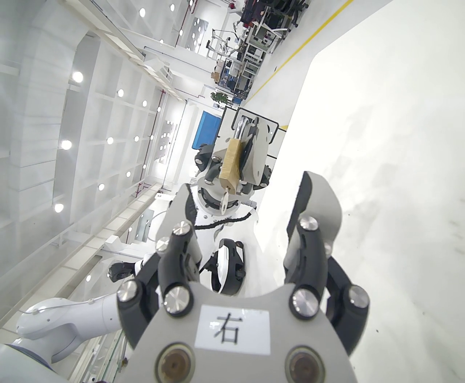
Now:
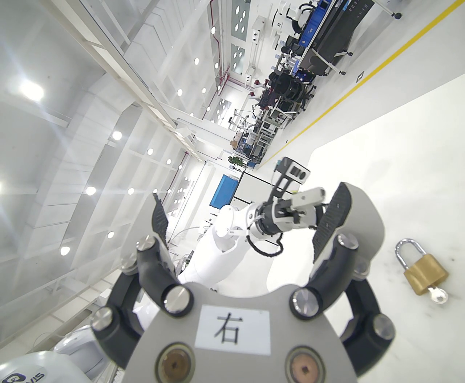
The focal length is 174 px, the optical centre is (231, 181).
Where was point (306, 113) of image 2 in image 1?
[299, 30]
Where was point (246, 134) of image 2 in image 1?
[229, 63]
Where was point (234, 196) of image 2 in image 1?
[218, 135]
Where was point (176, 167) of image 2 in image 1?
[155, 109]
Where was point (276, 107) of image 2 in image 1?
[262, 23]
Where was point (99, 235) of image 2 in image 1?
[89, 188]
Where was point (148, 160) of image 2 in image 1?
[120, 103]
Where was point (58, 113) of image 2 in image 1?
[6, 59]
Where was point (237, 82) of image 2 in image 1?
out of view
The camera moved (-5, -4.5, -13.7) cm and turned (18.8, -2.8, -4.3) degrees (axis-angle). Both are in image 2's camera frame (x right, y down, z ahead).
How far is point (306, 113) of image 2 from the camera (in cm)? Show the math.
In image 1: (299, 30)
Lens distortion: too large to triangulate
Depth by eye ≈ 370.7 cm
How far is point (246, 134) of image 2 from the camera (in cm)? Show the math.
In image 1: (229, 63)
Lens distortion: small
Corrected for the turn = (229, 63) rotated by (-18.8, 2.8, 4.3) degrees = (243, 134)
Disparity in x = 243 - 246 = -3 px, too small to triangulate
Depth by eye ≈ 562.4 cm
